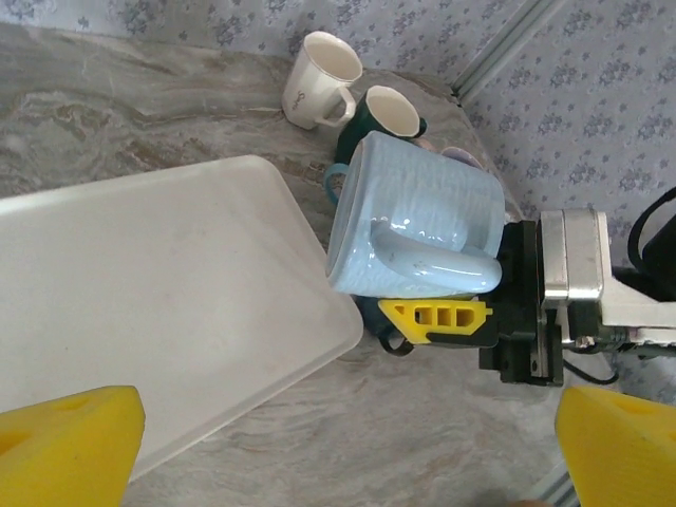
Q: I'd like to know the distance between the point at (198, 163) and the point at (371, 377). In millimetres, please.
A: 325 mm
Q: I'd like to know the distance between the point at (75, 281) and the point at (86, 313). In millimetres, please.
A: 32 mm
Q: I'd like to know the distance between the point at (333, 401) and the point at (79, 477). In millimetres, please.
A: 388 mm
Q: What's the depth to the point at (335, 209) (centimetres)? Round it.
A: 56 cm
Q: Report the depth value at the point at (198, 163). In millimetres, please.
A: 495 mm
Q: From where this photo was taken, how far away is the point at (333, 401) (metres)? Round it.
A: 0.44 m
